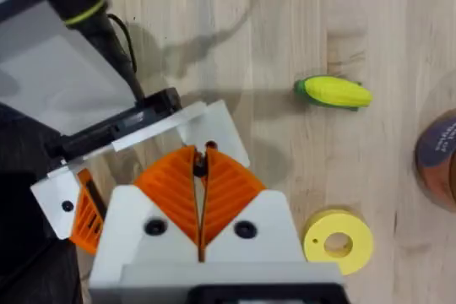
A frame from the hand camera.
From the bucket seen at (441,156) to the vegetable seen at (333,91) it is 13.5 cm.
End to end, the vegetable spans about 9.1 cm.
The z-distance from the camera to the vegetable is 36.5 cm.
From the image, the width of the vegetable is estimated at 3.5 cm.
